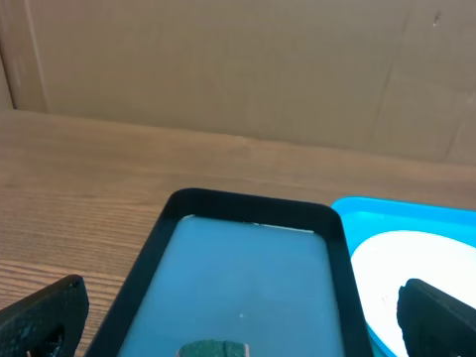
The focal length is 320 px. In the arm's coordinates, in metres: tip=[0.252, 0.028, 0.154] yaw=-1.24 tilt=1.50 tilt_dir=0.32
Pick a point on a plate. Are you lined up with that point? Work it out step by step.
Plate: pixel (400, 256)
Where the gripper would land if it went straight down: below the picture
Offset right in the picture ≈ 0.181 m
Offset up in the picture ≈ 0.189 m
Picture right, in the arm's axes = (cos(yaw), sin(yaw)) = (cos(-1.24), sin(-1.24)) = (0.325, -0.946)
Picture up, in the arm's axes = (-sin(yaw), cos(yaw)) = (0.946, 0.325)
Move = offset right × picture right + offset up × picture up = 0.181 × (0.325, -0.946) + 0.189 × (0.946, 0.325) = (0.238, -0.110) m
Goal = tip + move = (0.252, 0.028) + (0.238, -0.110) = (0.490, -0.082) m
Length of the move = √(0.238² + (-0.110)²) = 0.262 m
Lined up (within 0.02 m)? 0.262 ≥ 0.02, so no
